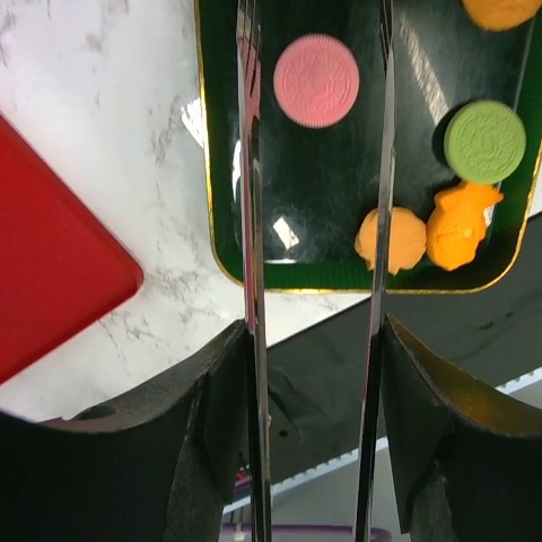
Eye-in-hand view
Q1. Looking at this photo, which side of the green cookie at pixel (486, 140) holds the pink cookie at pixel (315, 72), left or right?
A. right B. left
A1. B. left

Q2. If a cover slid in from the right edge of the image, would the pink cookie at pixel (315, 72) be hidden after or before the green cookie at pixel (486, 140)?
A. after B. before
A2. A. after

Q3. Suppose the red tray at pixel (38, 270) gets flicked horizontally so it leaves the picture as soon as possible. Does it go right or left?
A. left B. right
A3. A. left

Q4. If the camera turned away from the red tray at pixel (38, 270) by mistake, from which edge of the view would the red tray at pixel (38, 270) leave, left or right?
A. right B. left
A4. B. left

